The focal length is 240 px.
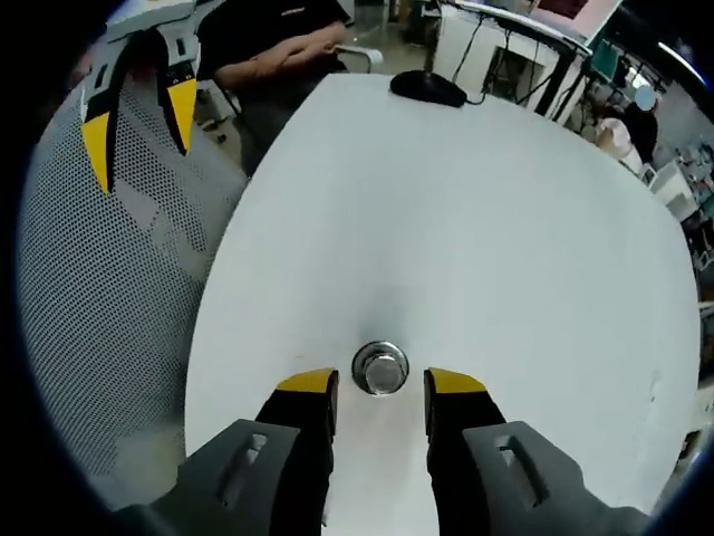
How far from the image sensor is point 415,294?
0.176m

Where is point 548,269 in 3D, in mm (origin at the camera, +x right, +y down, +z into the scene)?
(170, 2, 181)

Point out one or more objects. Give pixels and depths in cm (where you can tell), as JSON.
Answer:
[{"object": "white table", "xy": [470, 222], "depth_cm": 19.8}, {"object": "seated person", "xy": [279, 45]}, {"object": "grey mesh chair", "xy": [113, 279]}, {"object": "steel washer", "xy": [380, 369], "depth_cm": 9.4}, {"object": "mouse", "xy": [428, 88], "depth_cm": 25.4}]

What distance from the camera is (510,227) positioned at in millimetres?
197

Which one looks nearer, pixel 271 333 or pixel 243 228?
pixel 271 333

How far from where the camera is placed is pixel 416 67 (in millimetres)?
1874

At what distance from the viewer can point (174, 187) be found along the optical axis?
151 mm

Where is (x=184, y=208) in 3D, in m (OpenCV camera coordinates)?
(-0.175, -0.056, 0.166)

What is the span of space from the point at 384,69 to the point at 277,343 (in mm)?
2717

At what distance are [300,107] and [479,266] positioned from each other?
309mm

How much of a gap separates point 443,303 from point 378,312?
5.0 centimetres

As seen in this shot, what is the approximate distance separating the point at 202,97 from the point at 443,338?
256.8 centimetres

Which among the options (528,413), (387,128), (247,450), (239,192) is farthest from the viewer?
(387,128)

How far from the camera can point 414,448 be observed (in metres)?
0.133

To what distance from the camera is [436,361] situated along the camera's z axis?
0.157 meters

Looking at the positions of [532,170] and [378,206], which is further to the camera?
[532,170]

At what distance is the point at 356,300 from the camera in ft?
0.572

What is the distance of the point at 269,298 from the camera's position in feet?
0.575
